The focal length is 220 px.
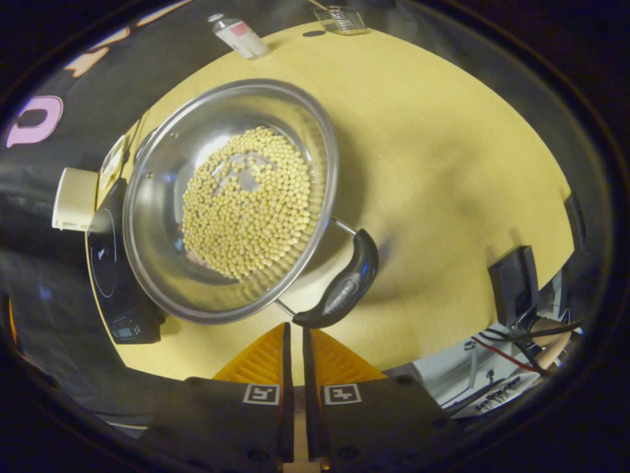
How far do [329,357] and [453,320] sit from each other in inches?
5.74

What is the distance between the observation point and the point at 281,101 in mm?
166

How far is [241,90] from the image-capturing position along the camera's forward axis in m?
0.17

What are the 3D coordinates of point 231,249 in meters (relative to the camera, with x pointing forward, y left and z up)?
(0.226, 0.095, -0.017)

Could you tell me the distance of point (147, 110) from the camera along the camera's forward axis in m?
0.36

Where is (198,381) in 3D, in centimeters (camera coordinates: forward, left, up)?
(5.7, 4.6, -6.8)

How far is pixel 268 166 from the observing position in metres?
0.22

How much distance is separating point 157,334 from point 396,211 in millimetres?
379

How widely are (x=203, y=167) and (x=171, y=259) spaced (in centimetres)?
14.9

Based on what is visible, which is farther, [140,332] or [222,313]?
[140,332]

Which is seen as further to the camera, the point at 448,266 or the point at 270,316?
the point at 270,316

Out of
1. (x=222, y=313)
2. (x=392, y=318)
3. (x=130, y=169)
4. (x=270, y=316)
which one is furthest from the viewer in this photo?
(x=130, y=169)

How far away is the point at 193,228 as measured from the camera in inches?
9.62

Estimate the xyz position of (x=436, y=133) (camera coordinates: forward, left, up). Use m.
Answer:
(0.180, -0.140, 0.130)

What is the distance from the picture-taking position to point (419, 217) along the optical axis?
0.595 feet

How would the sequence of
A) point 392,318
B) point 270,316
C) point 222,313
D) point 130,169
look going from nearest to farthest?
point 222,313, point 392,318, point 270,316, point 130,169

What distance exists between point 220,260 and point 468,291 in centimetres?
27.6

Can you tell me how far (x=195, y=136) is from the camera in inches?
8.88

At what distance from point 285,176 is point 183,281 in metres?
0.18

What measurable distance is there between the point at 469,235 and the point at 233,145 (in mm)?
299

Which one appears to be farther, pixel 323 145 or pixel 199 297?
pixel 199 297

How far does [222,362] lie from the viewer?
8.89 inches

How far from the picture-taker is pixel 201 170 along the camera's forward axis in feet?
0.81
